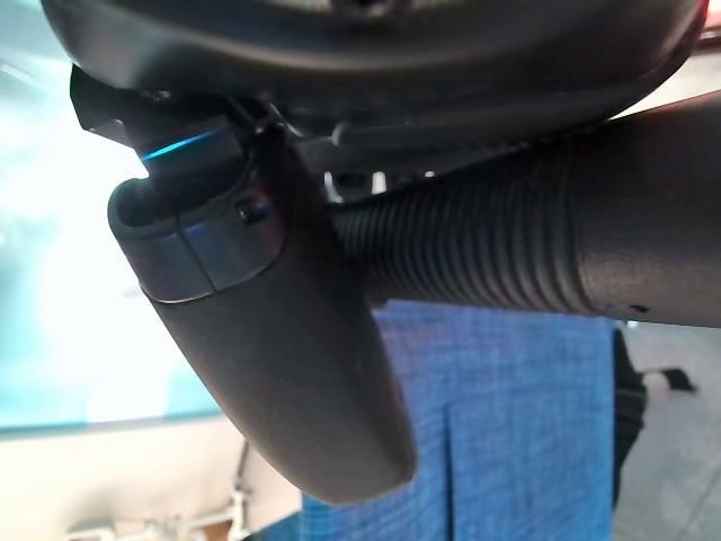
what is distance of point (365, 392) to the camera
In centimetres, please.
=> 7.5 centimetres.
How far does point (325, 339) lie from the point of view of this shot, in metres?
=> 0.067 metres.
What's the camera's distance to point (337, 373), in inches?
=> 2.8 inches.
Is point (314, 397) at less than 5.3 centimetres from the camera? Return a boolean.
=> False
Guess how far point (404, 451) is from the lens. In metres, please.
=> 0.086 metres.
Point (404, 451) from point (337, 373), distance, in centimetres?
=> 3.3 centimetres.
